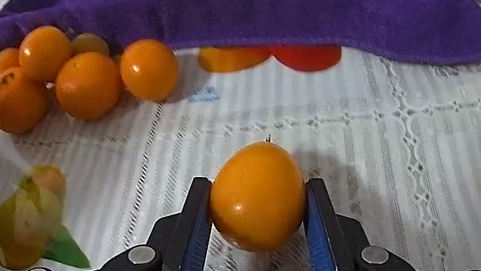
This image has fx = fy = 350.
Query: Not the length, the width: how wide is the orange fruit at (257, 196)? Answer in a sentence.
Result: The orange fruit at (257, 196) has a width of 2.9 centimeters.
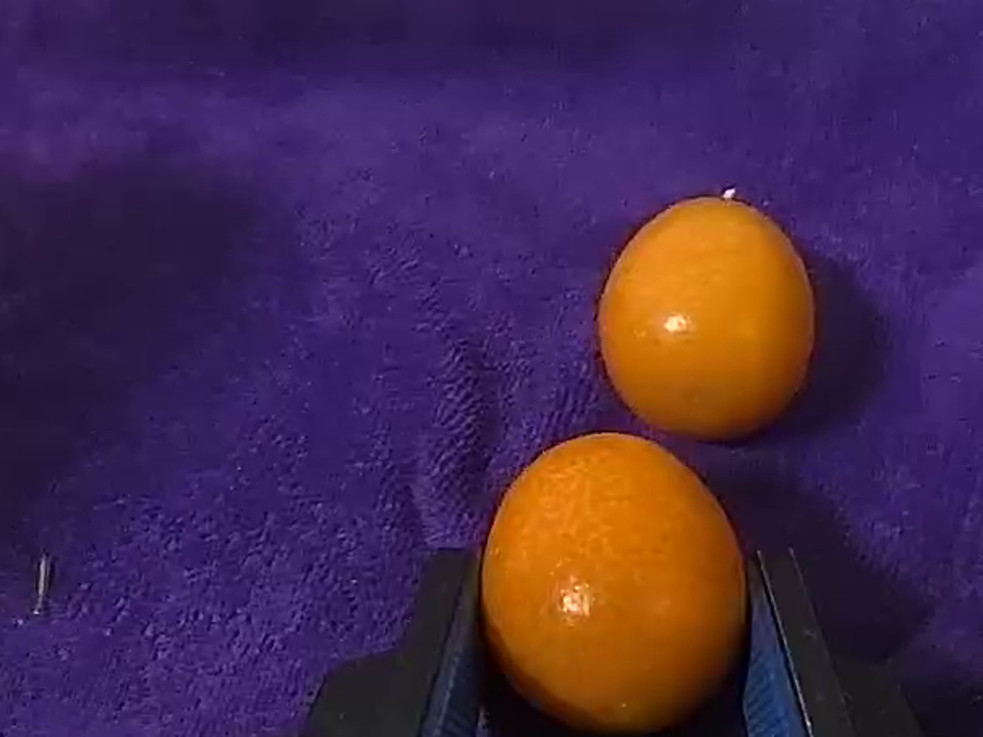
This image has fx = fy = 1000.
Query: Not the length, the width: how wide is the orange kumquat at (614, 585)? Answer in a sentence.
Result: The orange kumquat at (614, 585) has a width of 2.9 centimeters.
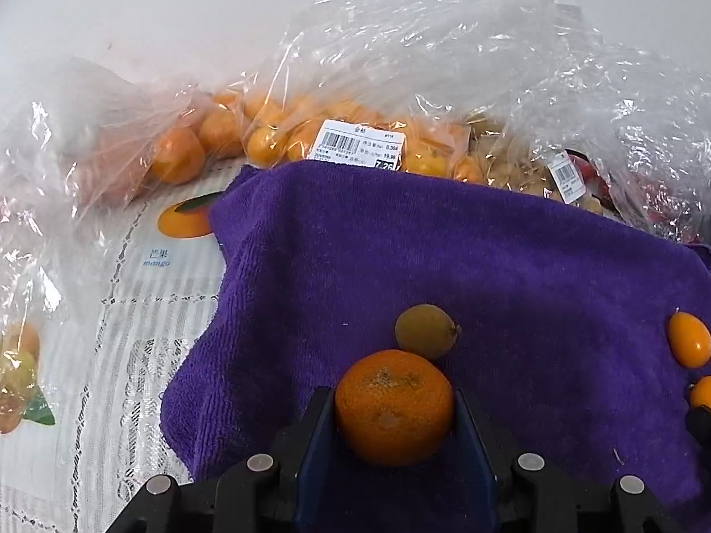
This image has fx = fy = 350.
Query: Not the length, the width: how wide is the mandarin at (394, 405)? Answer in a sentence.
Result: The mandarin at (394, 405) has a width of 3.8 centimeters.
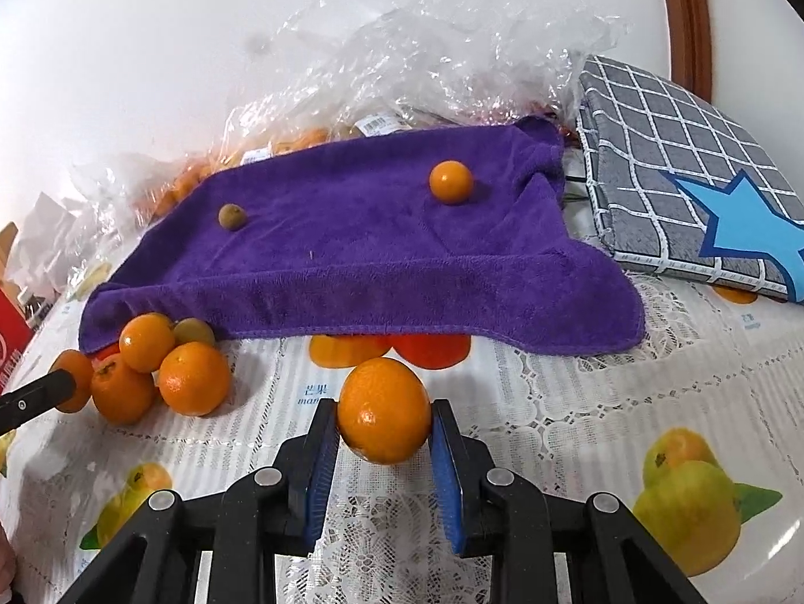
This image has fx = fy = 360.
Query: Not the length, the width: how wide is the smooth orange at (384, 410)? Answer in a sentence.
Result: The smooth orange at (384, 410) has a width of 2.9 centimeters.
